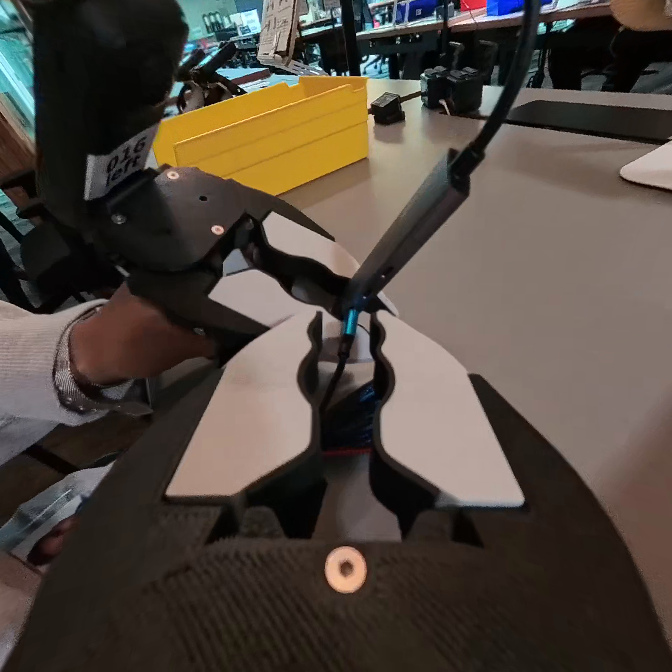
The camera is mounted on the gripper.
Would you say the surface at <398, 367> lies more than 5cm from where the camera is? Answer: yes
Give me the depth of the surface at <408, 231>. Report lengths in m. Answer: 0.121m
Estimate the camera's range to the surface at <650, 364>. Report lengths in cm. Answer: 19.0cm
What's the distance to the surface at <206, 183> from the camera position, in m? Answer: 0.186m
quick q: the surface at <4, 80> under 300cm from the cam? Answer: no
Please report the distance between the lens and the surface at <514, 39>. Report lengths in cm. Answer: 171.8cm
